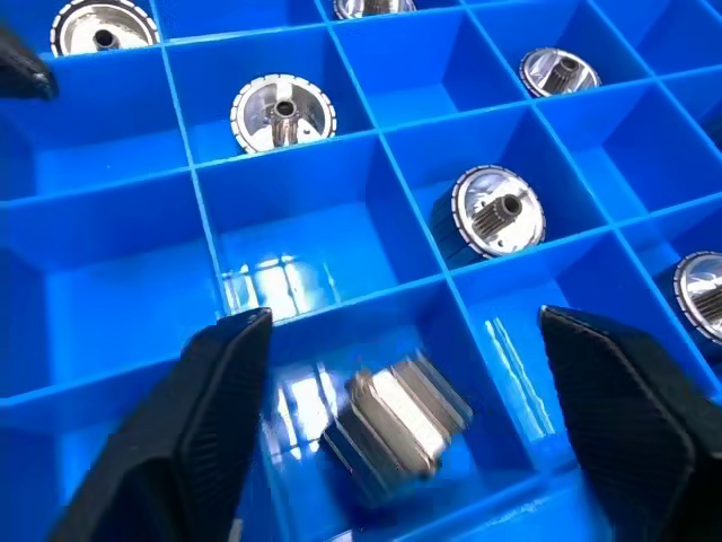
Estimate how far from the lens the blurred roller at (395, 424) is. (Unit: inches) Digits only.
4.1
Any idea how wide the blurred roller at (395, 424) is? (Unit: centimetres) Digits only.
3.3
